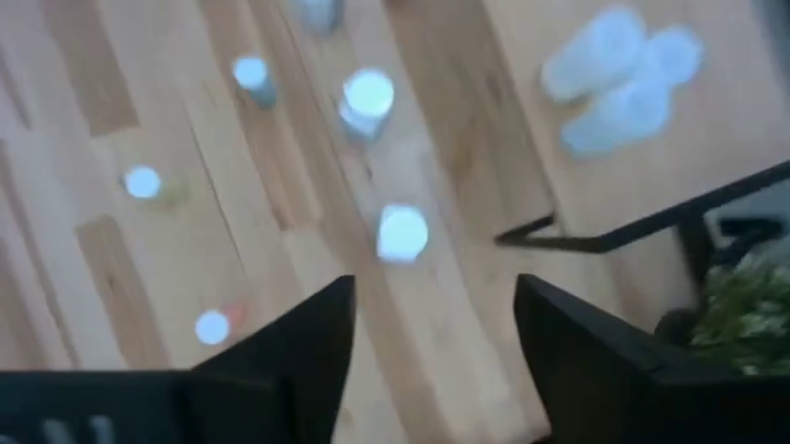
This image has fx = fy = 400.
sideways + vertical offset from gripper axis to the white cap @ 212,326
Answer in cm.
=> 16.6 cm to the left / 13.6 cm down
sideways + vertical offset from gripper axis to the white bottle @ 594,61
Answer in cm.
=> 10.3 cm to the right / 6.5 cm up
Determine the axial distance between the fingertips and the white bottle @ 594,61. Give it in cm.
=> 15.8 cm
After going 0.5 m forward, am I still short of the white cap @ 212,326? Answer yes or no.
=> No
